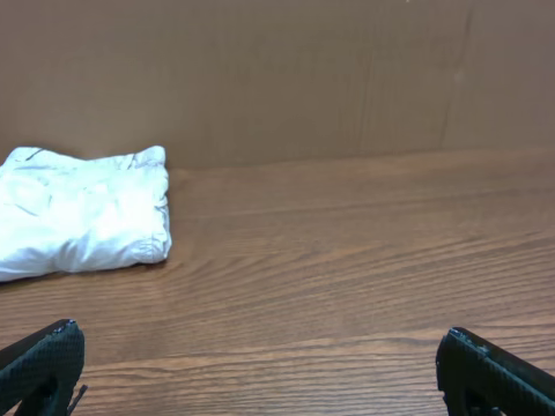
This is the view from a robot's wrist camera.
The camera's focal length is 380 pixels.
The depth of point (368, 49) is 0.548m.
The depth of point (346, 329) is 0.314m.
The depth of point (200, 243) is 0.425m.
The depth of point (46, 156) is 0.528m.
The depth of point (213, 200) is 0.513m.
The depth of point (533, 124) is 0.649m.
